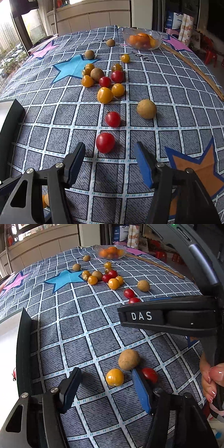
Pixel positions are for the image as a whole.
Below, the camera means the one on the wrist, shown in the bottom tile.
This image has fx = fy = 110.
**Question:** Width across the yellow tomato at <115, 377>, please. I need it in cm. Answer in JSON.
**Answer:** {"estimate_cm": 2.1}

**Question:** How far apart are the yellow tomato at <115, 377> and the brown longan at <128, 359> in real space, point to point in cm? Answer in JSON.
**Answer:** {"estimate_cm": 2.4}

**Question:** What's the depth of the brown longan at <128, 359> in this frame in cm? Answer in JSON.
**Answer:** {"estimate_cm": 11.3}

